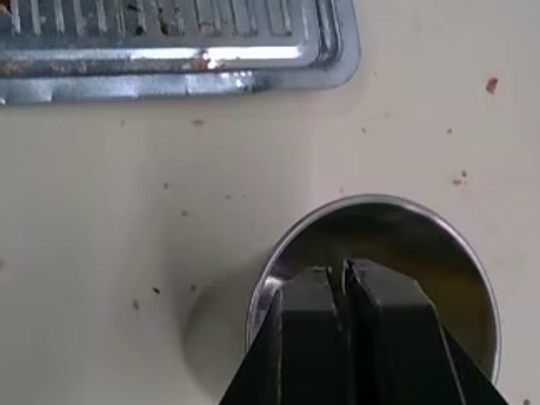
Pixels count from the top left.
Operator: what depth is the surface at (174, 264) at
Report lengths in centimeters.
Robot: I'd say 22 cm.
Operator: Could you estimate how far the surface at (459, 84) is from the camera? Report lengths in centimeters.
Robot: I'd estimate 28 cm.
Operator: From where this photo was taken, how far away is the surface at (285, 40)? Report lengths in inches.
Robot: 10 in, roughly.
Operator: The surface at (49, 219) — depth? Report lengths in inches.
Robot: I'd say 8 in.
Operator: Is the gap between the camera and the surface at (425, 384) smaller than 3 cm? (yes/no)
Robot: No.
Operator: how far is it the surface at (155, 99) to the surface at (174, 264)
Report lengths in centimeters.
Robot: They're about 5 cm apart.
